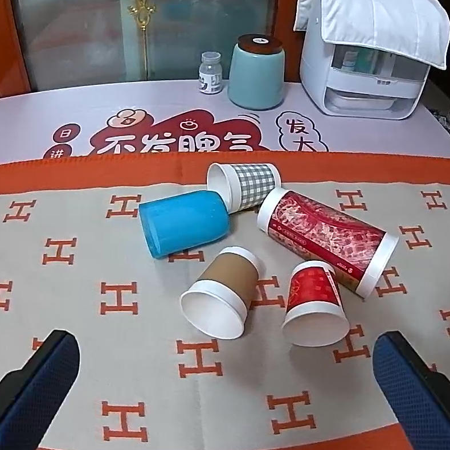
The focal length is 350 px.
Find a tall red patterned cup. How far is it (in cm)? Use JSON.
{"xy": [330, 240], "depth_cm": 40.2}
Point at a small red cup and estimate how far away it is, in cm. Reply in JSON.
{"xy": [315, 305], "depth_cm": 34.6}
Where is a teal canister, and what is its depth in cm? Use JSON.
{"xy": [257, 73], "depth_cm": 63.0}
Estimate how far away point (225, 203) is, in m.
0.475
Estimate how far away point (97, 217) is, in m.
0.494
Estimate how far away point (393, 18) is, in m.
0.510
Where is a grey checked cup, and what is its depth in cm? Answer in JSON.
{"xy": [245, 184], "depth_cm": 46.7}
